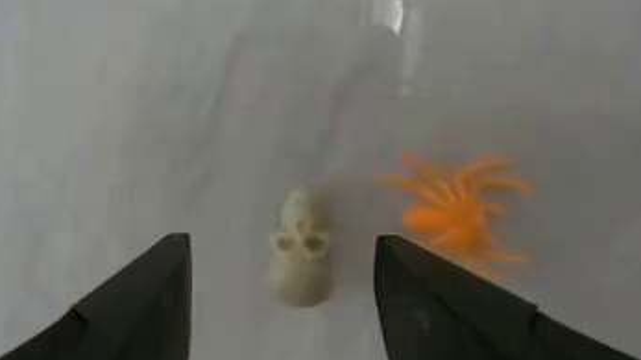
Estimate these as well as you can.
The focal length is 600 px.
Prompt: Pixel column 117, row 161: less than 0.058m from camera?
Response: No

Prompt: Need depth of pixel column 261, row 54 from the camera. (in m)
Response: Around 0.132m

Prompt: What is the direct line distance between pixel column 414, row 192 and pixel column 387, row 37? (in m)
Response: Around 0.035m

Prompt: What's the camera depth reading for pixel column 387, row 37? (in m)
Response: Around 0.132m

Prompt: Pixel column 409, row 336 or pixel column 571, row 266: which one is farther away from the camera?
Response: Pixel column 571, row 266

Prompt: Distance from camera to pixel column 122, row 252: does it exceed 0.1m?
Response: Yes

